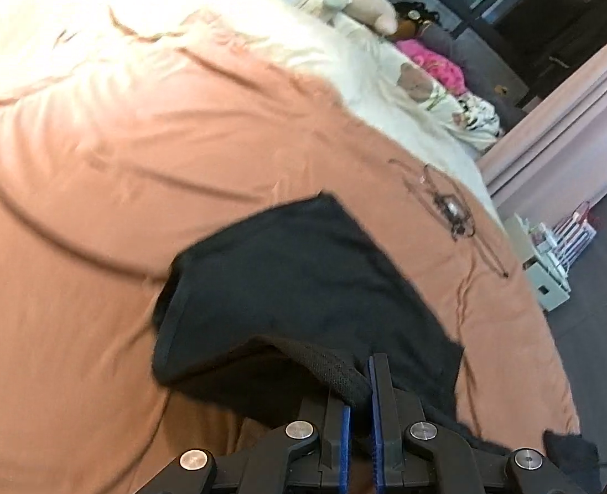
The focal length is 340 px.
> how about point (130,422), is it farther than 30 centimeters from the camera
No
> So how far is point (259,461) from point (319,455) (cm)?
1.4 centimeters
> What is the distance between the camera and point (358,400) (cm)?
8.8 centimeters
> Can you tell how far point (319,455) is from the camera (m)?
0.068 meters
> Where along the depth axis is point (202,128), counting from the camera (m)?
0.463 meters
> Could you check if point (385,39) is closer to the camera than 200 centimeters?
Yes
